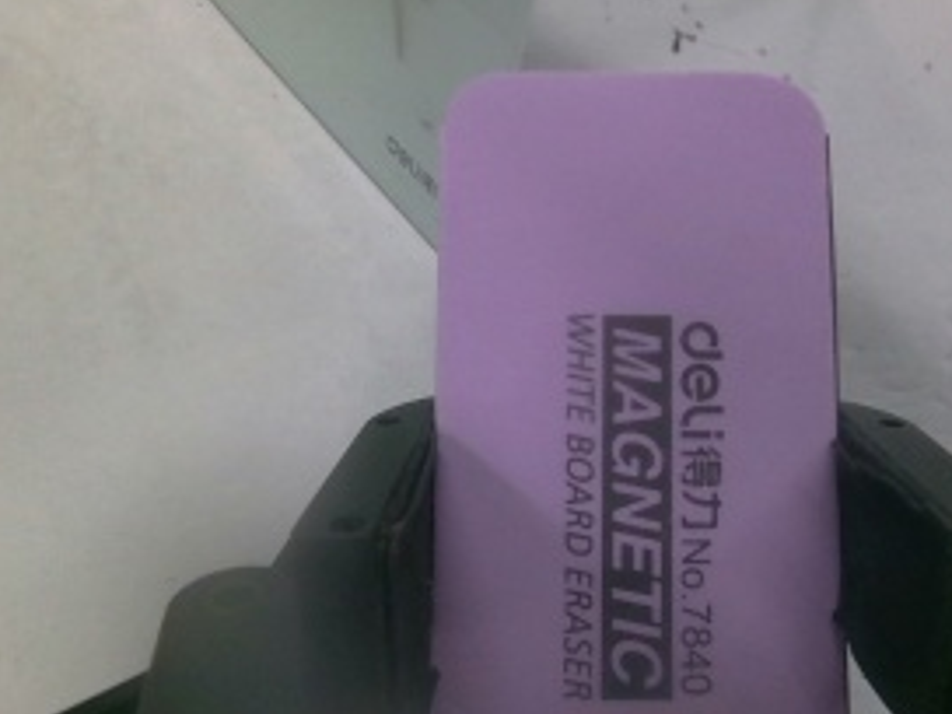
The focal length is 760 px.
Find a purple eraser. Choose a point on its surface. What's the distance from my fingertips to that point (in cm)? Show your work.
Where the fingertips would meet: at (622, 453), depth ≈ 11.2 cm
Purple eraser: at (642, 666), depth ≈ 8.4 cm
Ahead = object depth − fingertip depth = 8.4 − 11.2 = -2.8 cm
Right of the fingertips ≈ 0.0 cm
Down from the fingertips ≈ 2.2 cm
Straight-line distance = √(ahead² + right² + down²) = √((-2.8)² + 0.0² + 2.2²) = 3.6 cm
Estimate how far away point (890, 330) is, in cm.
16.5
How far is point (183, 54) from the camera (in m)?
0.201
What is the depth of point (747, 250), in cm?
8.7
